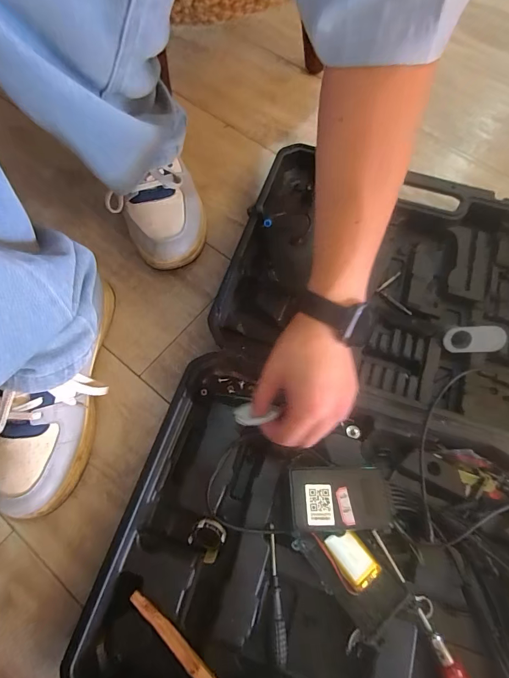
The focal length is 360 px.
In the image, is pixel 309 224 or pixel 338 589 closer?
pixel 338 589

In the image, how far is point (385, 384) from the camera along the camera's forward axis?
1.386 feet

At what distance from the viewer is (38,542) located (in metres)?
0.38

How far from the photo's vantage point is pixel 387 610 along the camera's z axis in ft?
1.07

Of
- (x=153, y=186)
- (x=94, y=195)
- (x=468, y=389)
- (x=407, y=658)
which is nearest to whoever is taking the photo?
(x=407, y=658)

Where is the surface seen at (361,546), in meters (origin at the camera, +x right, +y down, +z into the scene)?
(0.101, 0.196, 0.344)

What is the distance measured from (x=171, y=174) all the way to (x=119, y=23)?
10.94 inches

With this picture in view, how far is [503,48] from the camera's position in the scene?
67.8cm

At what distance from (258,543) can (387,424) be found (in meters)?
0.18

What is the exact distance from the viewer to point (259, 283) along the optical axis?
1.516 ft

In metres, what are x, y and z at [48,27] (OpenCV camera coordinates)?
(-0.106, -0.161, 0.187)

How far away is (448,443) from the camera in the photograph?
1.285 feet

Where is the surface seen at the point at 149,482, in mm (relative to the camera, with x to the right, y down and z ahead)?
(-105, 143, 363)

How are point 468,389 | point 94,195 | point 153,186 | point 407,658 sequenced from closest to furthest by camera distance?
1. point 407,658
2. point 468,389
3. point 153,186
4. point 94,195

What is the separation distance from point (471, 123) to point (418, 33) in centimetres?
47.3

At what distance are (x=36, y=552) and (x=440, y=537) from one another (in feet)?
1.35

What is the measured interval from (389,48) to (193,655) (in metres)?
0.51

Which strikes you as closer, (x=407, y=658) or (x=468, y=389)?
(x=407, y=658)

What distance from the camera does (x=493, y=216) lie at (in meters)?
0.50

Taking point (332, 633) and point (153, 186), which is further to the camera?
point (153, 186)

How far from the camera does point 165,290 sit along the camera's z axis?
19.22 inches

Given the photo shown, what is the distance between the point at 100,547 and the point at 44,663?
0.330 feet

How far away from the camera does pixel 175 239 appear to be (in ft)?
1.53
